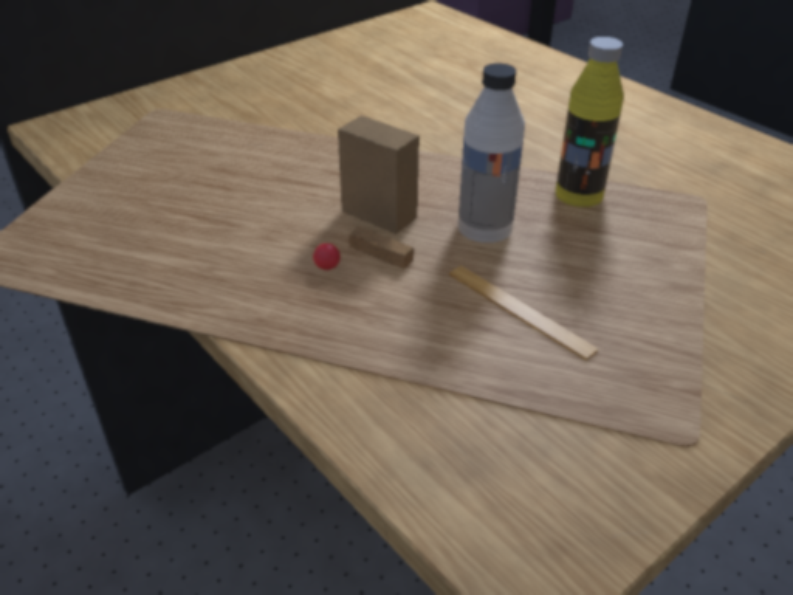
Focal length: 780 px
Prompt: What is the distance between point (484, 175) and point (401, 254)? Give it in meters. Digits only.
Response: 0.107

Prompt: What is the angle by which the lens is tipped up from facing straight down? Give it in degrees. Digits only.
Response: 50

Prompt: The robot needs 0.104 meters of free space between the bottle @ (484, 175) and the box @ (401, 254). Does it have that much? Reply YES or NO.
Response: NO

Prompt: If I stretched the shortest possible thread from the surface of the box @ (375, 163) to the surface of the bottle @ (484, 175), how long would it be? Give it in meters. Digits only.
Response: 0.043

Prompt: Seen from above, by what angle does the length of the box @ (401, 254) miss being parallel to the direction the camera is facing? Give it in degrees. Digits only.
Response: 56

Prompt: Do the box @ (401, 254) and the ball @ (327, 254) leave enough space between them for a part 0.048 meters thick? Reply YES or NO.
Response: NO

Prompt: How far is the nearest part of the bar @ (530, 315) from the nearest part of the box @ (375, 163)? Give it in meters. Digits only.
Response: 0.082

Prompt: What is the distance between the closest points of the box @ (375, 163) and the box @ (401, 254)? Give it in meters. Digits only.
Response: 0.027

